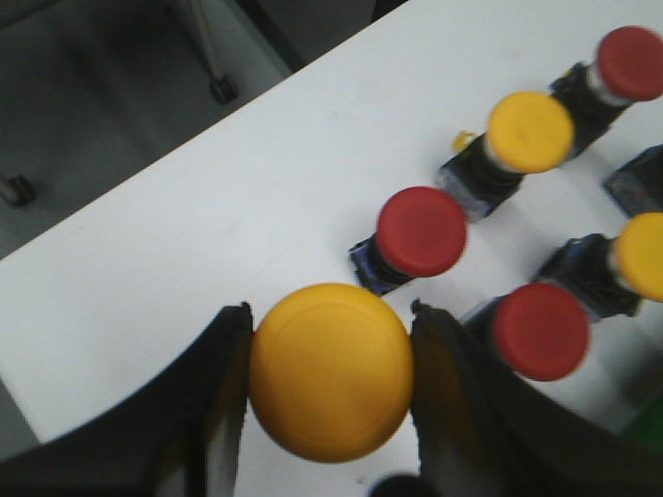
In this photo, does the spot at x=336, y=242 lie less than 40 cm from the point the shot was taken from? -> yep
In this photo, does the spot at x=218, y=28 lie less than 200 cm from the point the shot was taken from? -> yep
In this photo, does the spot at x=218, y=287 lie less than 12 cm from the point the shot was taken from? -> nope
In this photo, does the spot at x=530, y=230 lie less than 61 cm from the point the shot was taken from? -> yep
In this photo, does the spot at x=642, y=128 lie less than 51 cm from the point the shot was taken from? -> yep
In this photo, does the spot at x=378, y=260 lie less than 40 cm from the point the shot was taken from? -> yep
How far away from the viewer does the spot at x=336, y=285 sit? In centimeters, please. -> 12.6 cm
